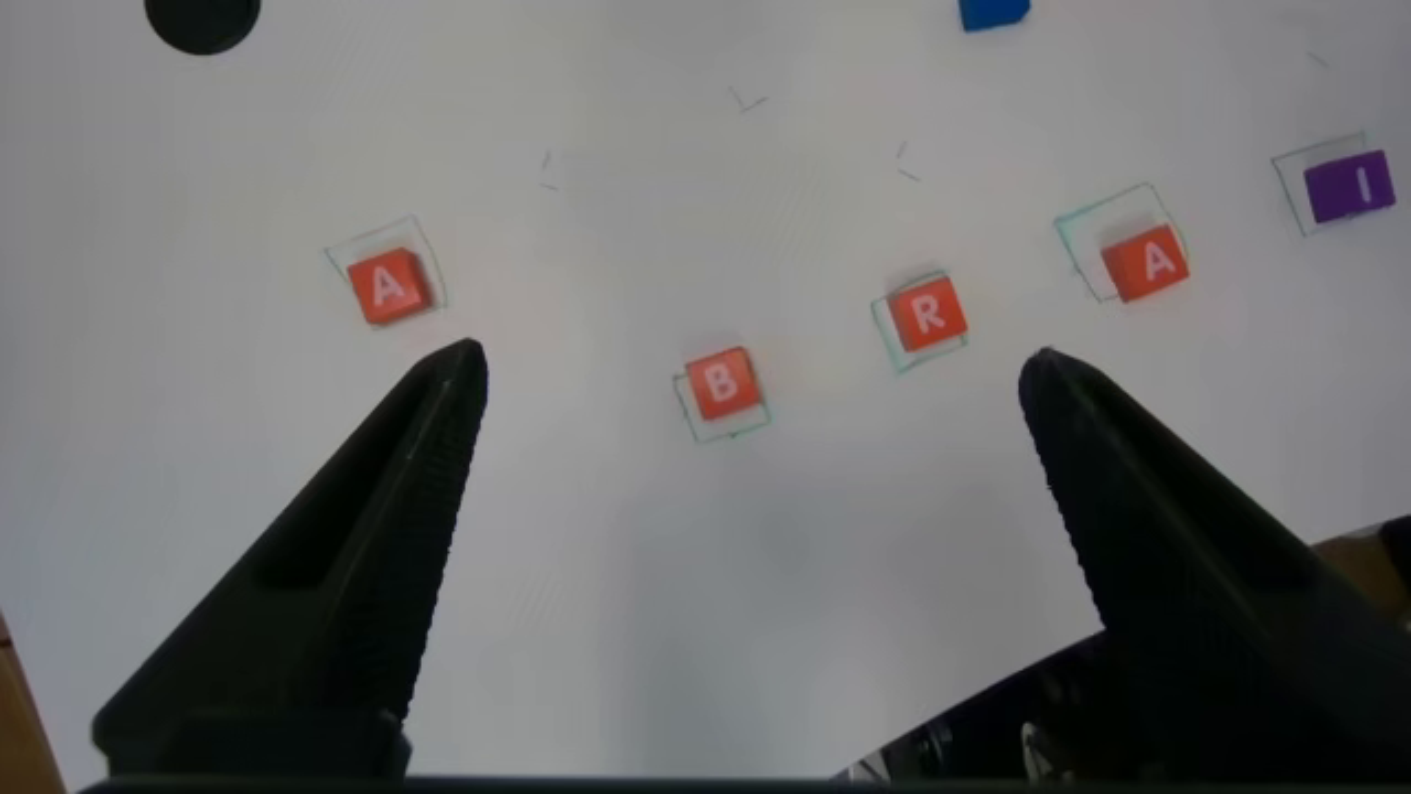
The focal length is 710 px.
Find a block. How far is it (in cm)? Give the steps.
Pixel: (1143, 261)
Edge pixels: (1111, 278), (1180, 249)
Size in the image = √((1180 − 1111)² + (278 − 249)²) = 75 px
Physical size ≈ 3.5 cm
Depth = focal length × physical size ÷ size in the image = 710 × 3.5 ÷ 75 = 33.1 cm
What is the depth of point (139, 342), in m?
0.359
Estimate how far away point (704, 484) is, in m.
0.364
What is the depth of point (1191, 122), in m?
0.372
